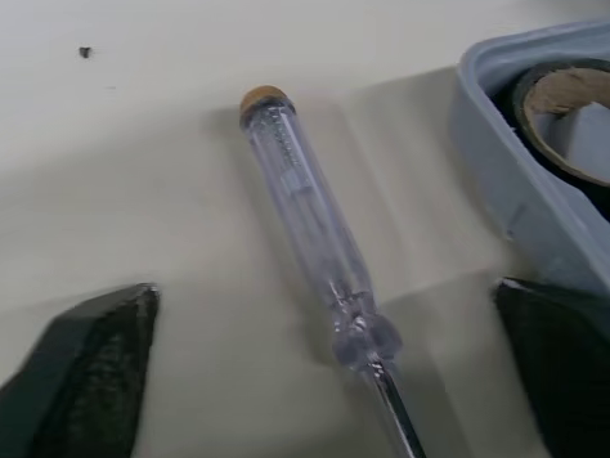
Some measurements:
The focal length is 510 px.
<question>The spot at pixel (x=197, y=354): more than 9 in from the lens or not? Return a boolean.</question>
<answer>False</answer>
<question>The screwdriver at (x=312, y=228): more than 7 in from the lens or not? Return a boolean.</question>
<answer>False</answer>
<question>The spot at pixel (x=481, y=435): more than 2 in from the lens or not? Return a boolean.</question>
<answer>True</answer>
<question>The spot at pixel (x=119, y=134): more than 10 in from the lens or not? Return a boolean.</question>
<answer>False</answer>
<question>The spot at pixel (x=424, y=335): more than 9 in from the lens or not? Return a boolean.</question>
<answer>False</answer>
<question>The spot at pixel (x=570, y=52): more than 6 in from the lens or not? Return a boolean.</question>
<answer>False</answer>
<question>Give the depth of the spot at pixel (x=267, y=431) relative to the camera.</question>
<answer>3.5 in</answer>
